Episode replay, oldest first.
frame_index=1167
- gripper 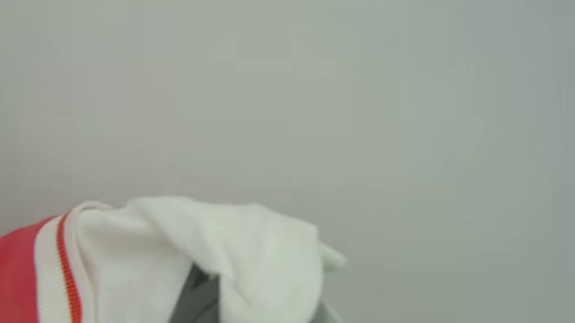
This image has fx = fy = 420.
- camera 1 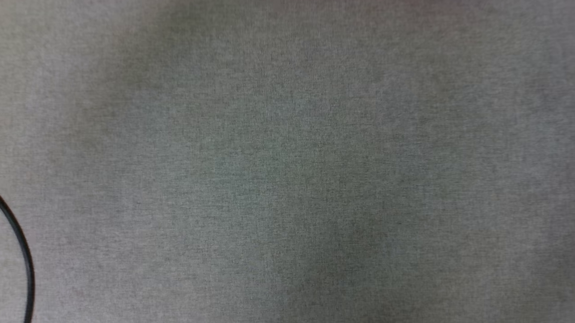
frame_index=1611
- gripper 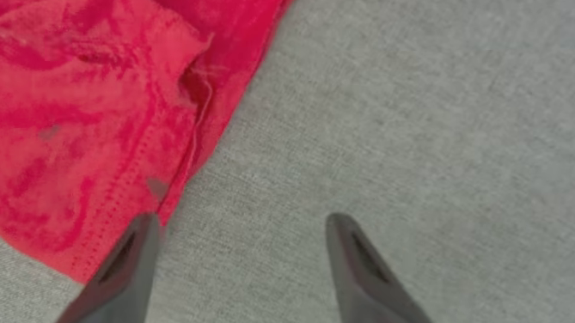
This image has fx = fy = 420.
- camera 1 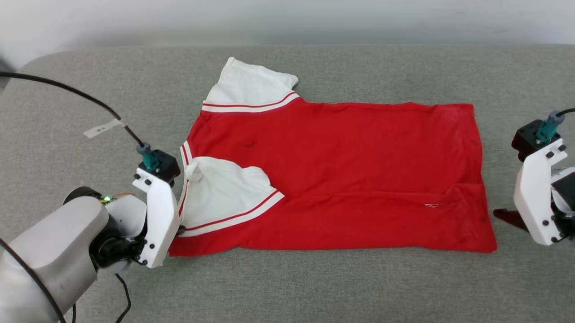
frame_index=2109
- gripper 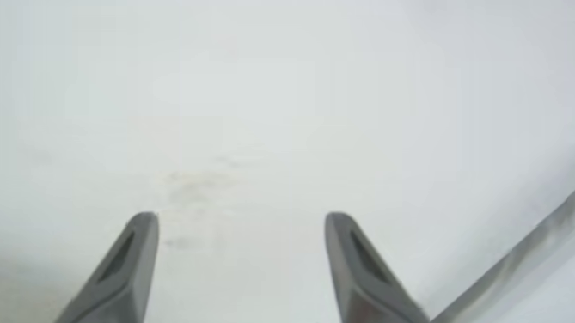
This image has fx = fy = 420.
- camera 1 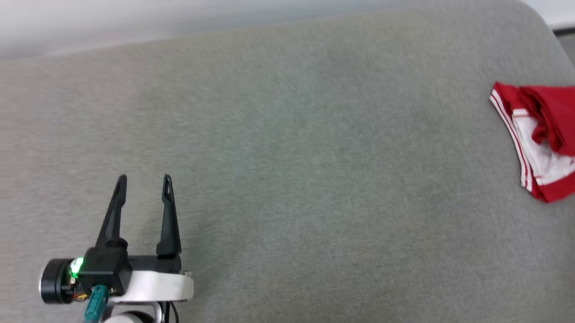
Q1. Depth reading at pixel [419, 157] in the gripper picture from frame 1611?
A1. 16cm

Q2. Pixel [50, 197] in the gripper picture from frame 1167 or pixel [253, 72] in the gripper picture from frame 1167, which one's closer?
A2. Pixel [253, 72] in the gripper picture from frame 1167

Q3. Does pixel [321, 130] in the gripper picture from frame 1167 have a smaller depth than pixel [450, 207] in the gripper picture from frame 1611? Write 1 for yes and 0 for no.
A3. 0

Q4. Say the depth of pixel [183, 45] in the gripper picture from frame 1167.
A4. 30cm

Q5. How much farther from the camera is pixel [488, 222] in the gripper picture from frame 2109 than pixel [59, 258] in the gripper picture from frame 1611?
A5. 57cm

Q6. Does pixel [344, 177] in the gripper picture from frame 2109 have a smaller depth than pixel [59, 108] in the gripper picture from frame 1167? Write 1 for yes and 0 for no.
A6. 0

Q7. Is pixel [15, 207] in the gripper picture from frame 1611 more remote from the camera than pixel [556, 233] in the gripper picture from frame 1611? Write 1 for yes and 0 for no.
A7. 0

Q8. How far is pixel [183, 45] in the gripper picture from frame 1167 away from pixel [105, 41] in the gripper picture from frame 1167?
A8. 6cm

